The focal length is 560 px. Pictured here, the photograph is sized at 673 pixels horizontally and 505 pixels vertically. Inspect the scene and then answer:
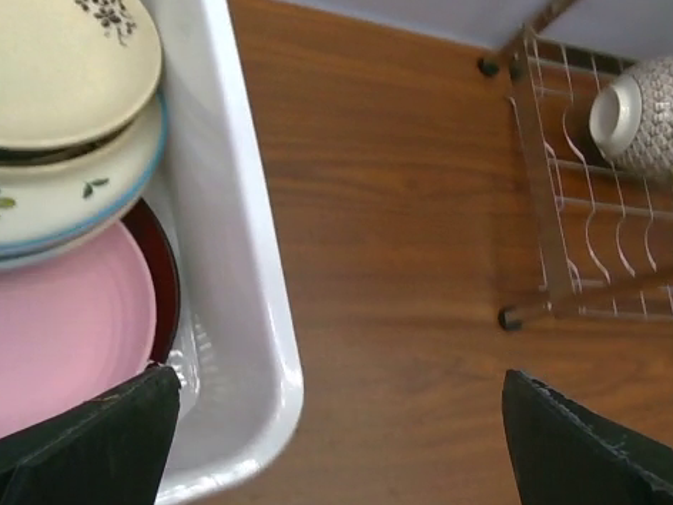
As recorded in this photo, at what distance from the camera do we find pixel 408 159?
0.506m

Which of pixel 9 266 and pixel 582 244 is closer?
pixel 9 266

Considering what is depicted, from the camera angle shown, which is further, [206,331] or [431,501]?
[431,501]

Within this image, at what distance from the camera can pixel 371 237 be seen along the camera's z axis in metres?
0.473

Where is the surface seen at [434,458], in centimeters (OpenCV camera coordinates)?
(8.0, 16.9, 44.1)

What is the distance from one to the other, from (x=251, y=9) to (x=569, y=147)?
33.7cm

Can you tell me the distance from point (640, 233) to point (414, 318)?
0.979 ft

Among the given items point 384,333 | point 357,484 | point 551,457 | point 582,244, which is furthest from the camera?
point 582,244

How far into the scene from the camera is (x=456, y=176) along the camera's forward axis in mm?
521

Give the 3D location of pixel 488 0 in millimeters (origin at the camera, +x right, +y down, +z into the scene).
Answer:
(140, -231, 518)

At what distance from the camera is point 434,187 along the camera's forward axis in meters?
0.509

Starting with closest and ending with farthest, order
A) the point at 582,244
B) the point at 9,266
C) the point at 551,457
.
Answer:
the point at 551,457
the point at 9,266
the point at 582,244

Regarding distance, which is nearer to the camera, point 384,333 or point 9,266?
point 9,266

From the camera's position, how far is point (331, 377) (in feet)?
1.408

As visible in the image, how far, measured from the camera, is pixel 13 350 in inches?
12.09

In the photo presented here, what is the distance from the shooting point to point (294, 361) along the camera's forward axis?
249 millimetres

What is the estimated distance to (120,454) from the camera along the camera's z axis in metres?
0.113

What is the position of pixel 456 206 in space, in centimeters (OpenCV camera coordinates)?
(11.2, -4.2, 51.3)

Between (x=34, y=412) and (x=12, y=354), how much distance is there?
34mm

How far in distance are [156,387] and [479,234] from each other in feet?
1.385

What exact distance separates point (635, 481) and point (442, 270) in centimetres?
41.9

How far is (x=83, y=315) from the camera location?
1.063 ft

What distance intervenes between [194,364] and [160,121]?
15.6cm
